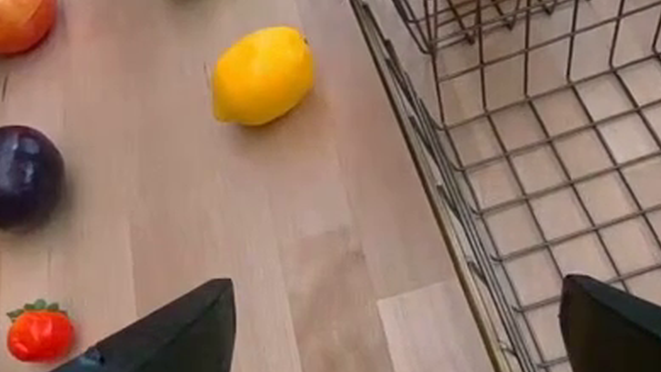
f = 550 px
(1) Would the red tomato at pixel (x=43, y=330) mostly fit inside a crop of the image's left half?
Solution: yes
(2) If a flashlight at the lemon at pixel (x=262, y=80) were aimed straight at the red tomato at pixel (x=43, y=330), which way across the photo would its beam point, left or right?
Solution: left
